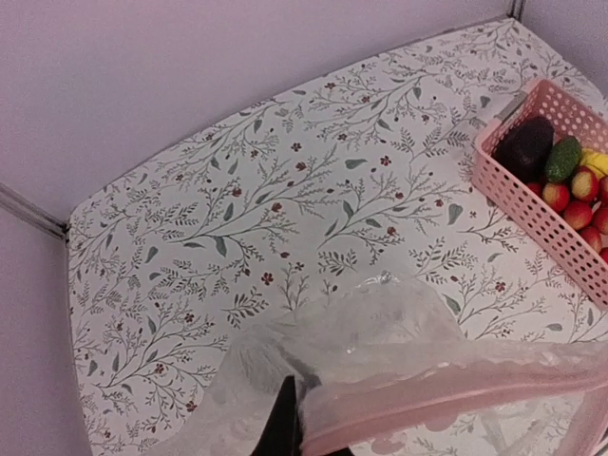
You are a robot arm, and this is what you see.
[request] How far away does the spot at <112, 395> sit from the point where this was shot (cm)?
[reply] 40.1 cm.
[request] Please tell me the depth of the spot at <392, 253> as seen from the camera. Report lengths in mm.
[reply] 399 mm.
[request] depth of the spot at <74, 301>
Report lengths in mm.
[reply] 493 mm.
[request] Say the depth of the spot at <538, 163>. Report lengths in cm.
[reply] 33.6 cm.
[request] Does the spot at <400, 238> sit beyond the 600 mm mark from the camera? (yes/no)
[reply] No.
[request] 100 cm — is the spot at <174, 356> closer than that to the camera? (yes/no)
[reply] Yes.
